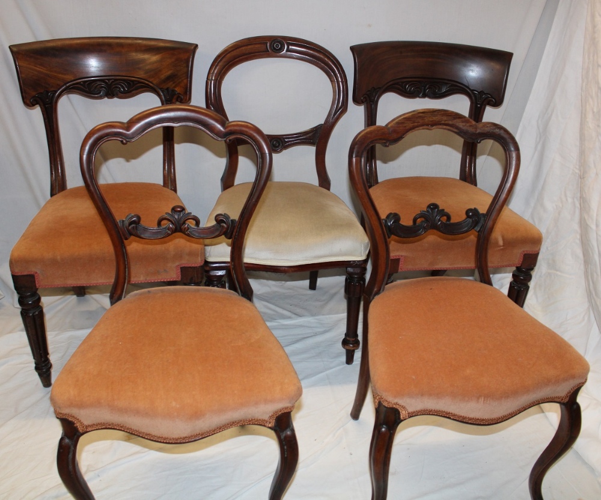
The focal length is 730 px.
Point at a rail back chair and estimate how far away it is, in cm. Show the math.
Location: (74, 205)
Opposite edges: (48, 386), (115, 37)
Size in pixels = √((115 − 48)² + (386 − 37)²) = 355 px
Real size ≈ 85.8 cm
Depth = focal length × real size / size in pixels = 730 × 85.8 / 355 = 176.4 cm
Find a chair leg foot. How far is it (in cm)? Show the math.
Location: (34, 325)
Opposite edges: (23, 276), (47, 386)
Size in pixels = √((47 − 23)² + (386 − 276)²) = 113 px
Real size ≈ 25.8 cm
Depth = focal length × real size / size in pixels = 730 × 25.8 / 113 = 166.7 cm
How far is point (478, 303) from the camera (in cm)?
147.9
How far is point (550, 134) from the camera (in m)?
1.946
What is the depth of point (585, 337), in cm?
182.1
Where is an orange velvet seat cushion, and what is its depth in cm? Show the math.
Location: (176, 368)
Opposite edges: (57, 377), (286, 359)
Size in pixels = √((286 − 57)² + (377 − 359)²) = 230 px
Real size ≈ 41.0 cm
Depth = focal length × real size / size in pixels = 730 × 41.0 / 230 = 130.1 cm
